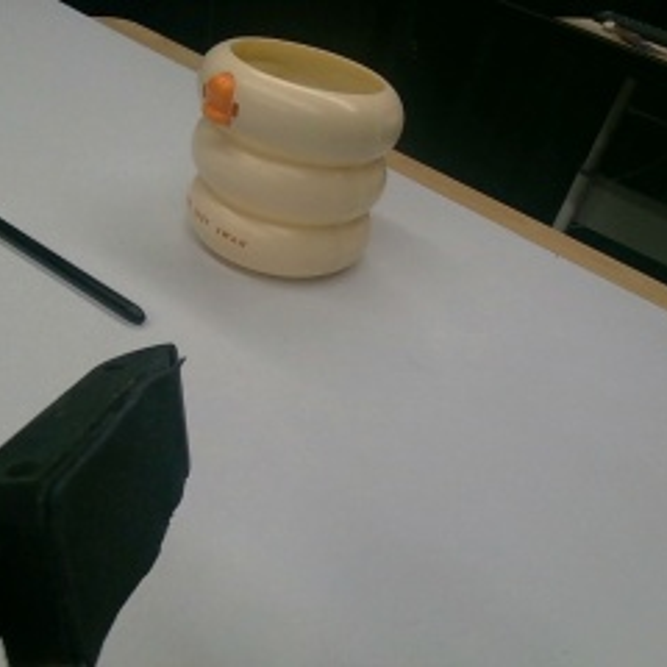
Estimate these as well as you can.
The cup less wide than 21 centimetres? Answer yes or no.
Yes.

